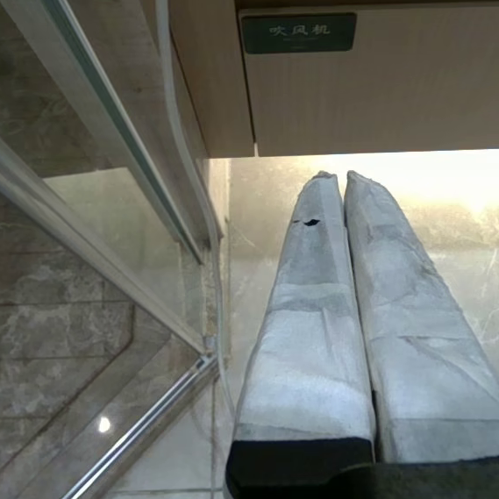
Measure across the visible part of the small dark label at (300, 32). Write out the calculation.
Real span ≈ 9.2 cm
Endpoints: (241, 35), (354, 31)
Apparent span = √((354 - 241)² + (35 - 31)²) = 113 px
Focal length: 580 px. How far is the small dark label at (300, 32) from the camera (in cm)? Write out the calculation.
Distance from the camera = focal length × real span / apparent span = 580 × 9.2 / 113 = 47.2 cm
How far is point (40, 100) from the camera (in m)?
0.291
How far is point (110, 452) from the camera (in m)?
0.753
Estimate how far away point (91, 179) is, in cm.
35.2
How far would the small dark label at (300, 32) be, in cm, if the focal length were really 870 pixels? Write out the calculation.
Distance from the camera = focal length × real span / apparent span = 870 × 9.2 / 113 = 70.8 cm
